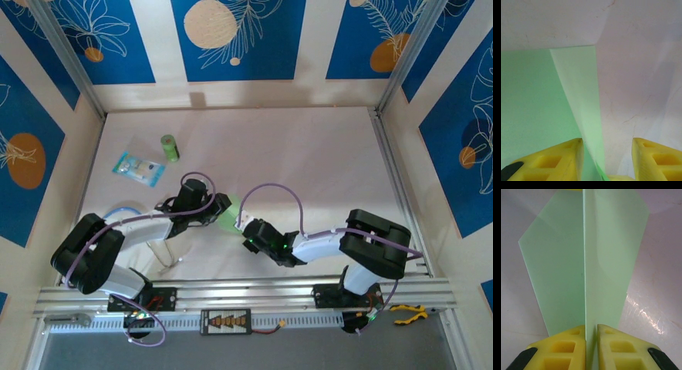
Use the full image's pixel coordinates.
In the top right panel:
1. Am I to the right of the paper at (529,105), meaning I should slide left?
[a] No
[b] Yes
b
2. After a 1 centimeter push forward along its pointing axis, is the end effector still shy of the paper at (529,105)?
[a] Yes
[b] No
a
